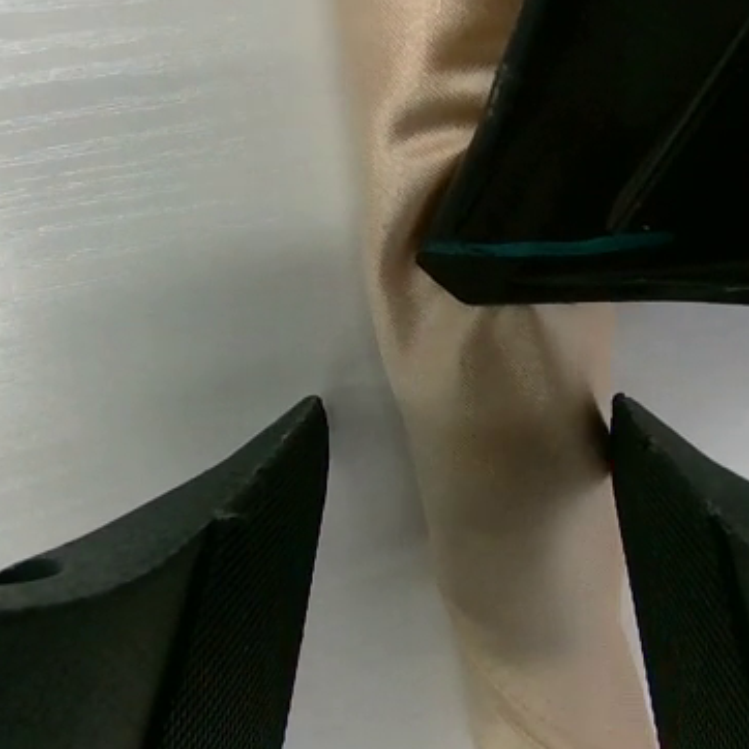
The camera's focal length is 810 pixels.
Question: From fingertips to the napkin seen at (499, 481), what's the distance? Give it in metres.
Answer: 0.015 metres

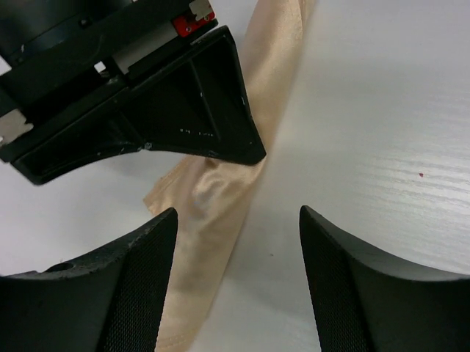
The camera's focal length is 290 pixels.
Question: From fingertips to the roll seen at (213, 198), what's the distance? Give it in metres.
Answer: 0.028 metres

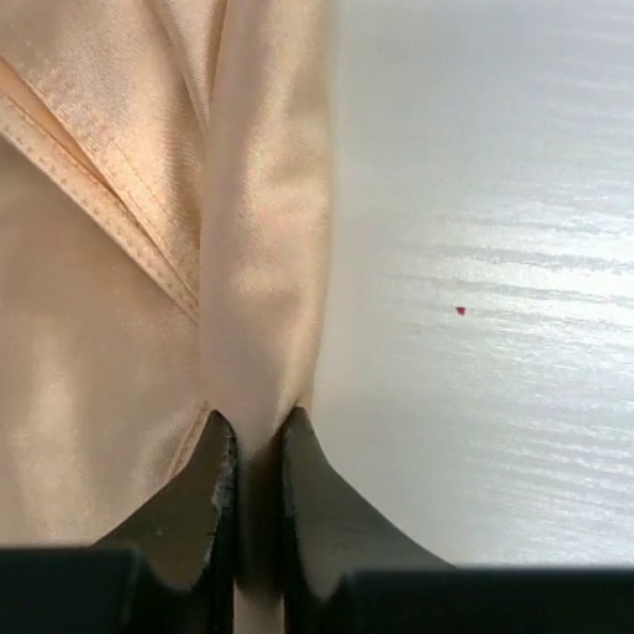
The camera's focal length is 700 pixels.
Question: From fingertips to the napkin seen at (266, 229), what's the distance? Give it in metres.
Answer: 0.043 metres

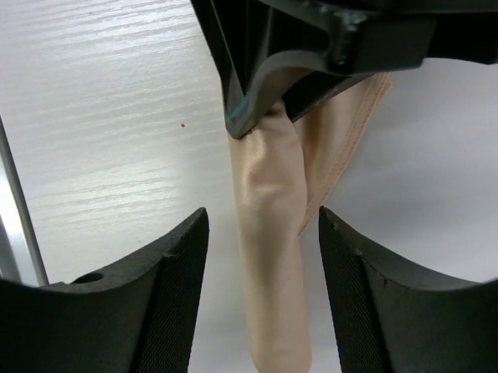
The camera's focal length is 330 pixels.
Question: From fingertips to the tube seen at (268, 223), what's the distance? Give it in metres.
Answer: 0.014 metres

